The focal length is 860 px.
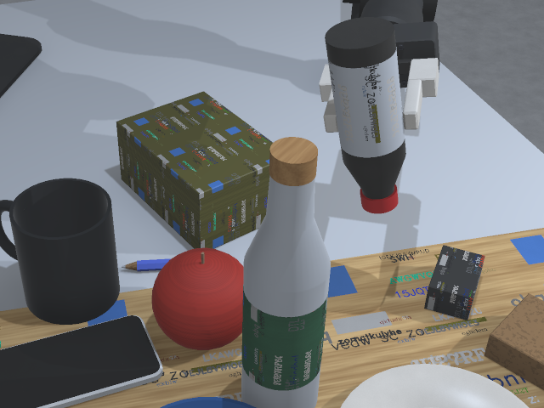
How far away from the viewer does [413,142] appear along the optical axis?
0.975 m

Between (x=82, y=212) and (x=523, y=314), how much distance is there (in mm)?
387

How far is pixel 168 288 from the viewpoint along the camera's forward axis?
67.2 cm

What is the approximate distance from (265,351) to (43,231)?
0.846ft

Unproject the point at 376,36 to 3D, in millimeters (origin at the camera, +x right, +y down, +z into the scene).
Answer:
(74, -117, 605)

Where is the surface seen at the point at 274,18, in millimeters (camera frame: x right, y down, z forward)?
(4, -263, 1218)

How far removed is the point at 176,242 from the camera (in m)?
0.822

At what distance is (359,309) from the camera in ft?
2.476

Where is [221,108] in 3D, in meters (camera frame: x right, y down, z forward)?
(-0.052, -0.098, 0.881)

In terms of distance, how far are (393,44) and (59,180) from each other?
308 mm

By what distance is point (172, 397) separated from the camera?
2.200 ft

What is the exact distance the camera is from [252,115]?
1.010 m

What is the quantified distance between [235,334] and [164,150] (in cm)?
21.6

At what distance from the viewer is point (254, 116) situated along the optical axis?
1.008 meters

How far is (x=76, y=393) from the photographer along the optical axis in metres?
0.659

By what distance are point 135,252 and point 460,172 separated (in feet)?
1.186

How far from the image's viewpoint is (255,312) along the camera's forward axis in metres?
0.592
